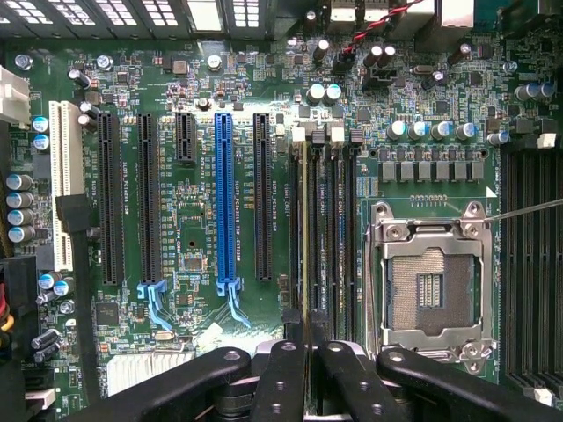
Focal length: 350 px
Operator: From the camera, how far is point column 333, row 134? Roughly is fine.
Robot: 18 cm
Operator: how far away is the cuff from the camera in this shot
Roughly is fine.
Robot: No cuff in this image
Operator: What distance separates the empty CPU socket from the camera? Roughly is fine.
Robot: 20 cm
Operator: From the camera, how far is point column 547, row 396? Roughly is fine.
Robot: 19 cm
